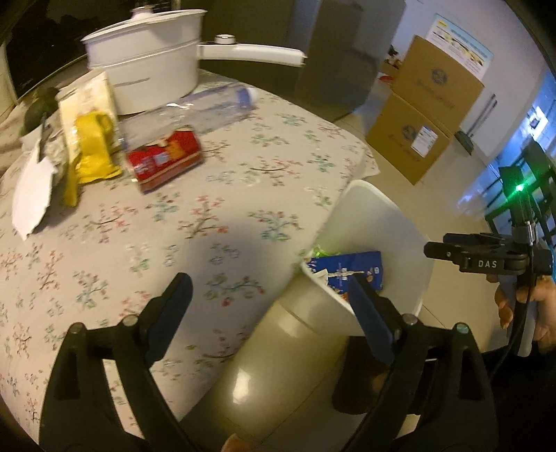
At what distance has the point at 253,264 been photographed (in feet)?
0.663

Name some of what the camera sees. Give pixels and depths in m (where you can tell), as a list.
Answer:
- white pot [146, 63]: 0.219 m
- yellow wrapper [92, 146]: 0.190 m
- clear plastic bottle [195, 111]
- red can [165, 160]: 0.205 m
- flowered tablecloth [174, 223]: 0.211 m

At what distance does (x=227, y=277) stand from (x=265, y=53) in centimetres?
39.4

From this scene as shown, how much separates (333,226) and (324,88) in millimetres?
458

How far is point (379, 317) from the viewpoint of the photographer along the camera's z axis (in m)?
0.070

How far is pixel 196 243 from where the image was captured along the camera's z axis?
204 mm

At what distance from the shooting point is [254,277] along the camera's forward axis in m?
0.195

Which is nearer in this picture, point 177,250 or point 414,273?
point 177,250

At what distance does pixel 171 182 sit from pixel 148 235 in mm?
74

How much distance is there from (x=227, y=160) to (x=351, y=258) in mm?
342

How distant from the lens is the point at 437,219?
75.0 centimetres

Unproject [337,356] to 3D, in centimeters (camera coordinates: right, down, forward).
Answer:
(17.0, 34.2, 43.2)

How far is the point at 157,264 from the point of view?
0.608 ft

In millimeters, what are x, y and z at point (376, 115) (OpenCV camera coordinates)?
(683, -658, 1124)

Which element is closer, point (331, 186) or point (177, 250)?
point (177, 250)

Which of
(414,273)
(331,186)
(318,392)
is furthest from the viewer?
(318,392)

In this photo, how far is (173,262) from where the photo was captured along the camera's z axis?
18.9cm

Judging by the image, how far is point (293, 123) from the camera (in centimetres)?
34.0
